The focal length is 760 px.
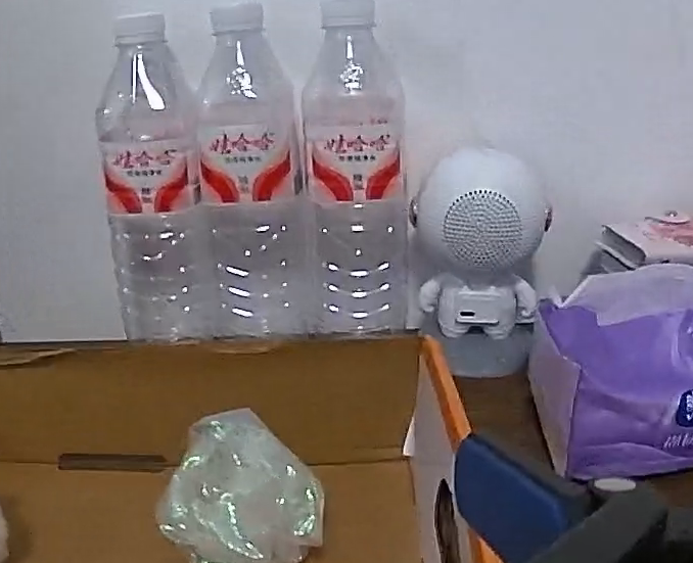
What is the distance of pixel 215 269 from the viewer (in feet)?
1.551

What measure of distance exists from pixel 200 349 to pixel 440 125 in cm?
22.8

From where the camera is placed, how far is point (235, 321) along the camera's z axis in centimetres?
49.0

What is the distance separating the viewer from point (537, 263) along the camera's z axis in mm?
523

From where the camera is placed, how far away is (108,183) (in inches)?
17.54

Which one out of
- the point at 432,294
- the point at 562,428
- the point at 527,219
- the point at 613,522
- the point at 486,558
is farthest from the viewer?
the point at 432,294

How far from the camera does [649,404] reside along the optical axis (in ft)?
1.093

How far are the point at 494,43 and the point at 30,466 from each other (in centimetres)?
37.7

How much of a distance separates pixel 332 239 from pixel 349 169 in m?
0.046

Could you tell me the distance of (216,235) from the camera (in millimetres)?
460

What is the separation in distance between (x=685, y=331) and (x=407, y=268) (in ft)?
0.601

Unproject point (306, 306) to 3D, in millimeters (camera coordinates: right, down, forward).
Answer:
(-26, 16, 490)

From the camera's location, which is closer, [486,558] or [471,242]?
[486,558]

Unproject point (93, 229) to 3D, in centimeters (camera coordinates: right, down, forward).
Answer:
(-17.6, -3.6, 50.9)

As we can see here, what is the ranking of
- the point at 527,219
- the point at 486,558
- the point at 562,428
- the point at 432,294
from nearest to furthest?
1. the point at 486,558
2. the point at 562,428
3. the point at 527,219
4. the point at 432,294

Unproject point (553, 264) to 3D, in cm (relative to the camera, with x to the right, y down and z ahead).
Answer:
(14.7, -1.1, 52.4)

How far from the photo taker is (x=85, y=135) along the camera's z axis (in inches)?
19.09

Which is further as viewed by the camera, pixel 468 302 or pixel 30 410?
pixel 468 302

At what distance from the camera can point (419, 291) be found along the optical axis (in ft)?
1.613

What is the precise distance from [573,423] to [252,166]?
9.12 inches

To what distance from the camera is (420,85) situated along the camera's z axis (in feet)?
1.569

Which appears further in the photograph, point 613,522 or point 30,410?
point 30,410

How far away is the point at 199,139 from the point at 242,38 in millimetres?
66
